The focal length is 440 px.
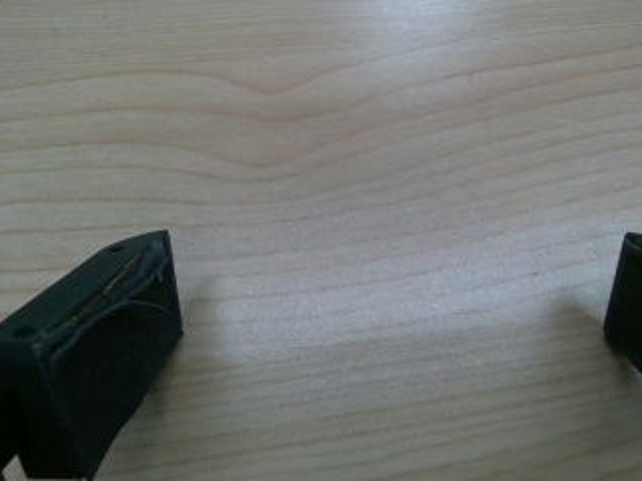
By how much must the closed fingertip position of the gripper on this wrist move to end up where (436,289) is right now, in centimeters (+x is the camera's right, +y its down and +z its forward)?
(1.0, 0.9, -1.1)

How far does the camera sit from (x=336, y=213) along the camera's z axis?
0.109m

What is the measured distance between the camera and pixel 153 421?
0.092 metres

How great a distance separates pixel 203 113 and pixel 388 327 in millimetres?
78

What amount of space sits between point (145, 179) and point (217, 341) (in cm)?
4.8

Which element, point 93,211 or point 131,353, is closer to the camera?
point 131,353

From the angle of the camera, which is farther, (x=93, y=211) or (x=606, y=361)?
(x=93, y=211)

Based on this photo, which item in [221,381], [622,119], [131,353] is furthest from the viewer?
[622,119]

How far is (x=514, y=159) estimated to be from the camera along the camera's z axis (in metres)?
0.112

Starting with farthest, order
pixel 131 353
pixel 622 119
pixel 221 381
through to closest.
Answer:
pixel 622 119 > pixel 221 381 > pixel 131 353

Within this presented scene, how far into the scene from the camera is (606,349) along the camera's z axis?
0.300 feet

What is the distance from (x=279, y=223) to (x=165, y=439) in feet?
0.174

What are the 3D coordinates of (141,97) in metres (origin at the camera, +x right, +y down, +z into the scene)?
(-0.051, -0.041, 0.127)

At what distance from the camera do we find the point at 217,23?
0.454ft

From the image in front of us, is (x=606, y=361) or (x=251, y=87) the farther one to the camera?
(x=251, y=87)

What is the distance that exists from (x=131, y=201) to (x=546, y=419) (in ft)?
0.358

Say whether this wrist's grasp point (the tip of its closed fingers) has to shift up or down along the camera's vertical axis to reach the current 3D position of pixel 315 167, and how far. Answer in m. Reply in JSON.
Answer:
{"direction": "up", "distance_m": 0.021}

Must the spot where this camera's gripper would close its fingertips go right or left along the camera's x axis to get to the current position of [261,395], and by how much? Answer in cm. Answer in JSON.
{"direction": "left", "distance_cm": 2.9}

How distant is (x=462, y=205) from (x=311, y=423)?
0.062m

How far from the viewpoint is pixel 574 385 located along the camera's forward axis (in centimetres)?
8.9

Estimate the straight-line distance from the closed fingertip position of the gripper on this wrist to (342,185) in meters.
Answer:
0.020

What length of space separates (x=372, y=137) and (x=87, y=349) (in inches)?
3.30

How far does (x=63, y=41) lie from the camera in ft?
0.455

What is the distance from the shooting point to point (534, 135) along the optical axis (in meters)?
0.115

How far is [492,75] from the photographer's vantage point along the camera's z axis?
12.4 centimetres

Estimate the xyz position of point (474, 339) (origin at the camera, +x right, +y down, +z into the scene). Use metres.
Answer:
(0.034, 0.022, 0.094)

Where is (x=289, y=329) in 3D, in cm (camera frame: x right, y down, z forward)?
(-0.7, 2.0, 9.8)
